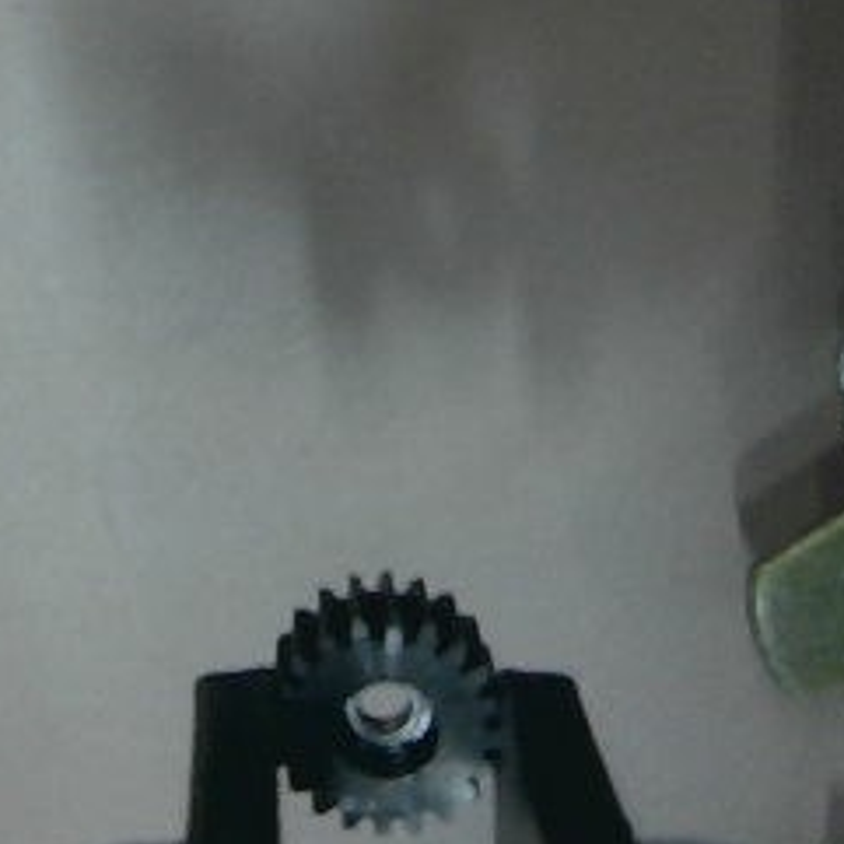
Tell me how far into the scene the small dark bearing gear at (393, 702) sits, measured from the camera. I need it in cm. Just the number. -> 15.6
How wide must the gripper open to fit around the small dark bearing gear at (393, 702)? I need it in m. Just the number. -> 0.021
